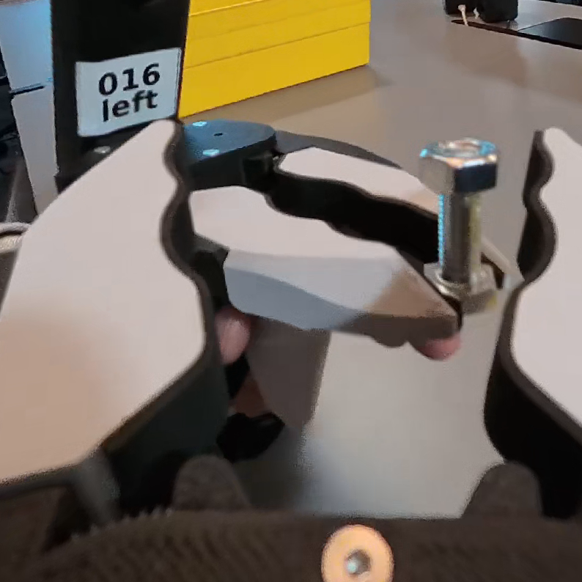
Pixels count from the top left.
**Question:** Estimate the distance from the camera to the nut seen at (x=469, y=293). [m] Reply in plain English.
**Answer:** Approximately 0.135 m.

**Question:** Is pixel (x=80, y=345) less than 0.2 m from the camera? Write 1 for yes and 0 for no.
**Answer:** 1

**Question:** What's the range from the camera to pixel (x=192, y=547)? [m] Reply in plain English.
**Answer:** Approximately 0.059 m.

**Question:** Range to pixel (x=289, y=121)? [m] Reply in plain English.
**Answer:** About 0.547 m from the camera.

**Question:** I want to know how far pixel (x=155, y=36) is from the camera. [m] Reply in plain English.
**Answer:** Roughly 0.206 m from the viewpoint.

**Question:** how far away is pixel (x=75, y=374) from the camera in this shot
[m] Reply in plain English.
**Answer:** Depth: 0.078 m.

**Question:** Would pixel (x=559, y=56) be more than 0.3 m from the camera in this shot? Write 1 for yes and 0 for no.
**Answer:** 1

